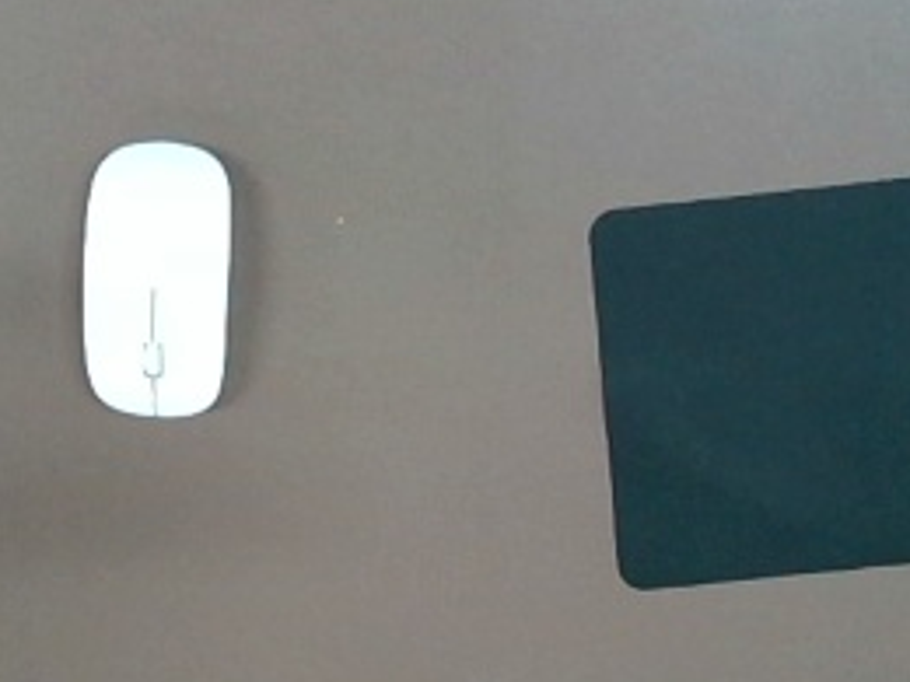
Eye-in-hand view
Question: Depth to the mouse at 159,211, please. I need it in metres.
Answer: 0.541

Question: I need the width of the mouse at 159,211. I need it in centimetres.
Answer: 5.8

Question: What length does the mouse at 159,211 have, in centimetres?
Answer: 11.2

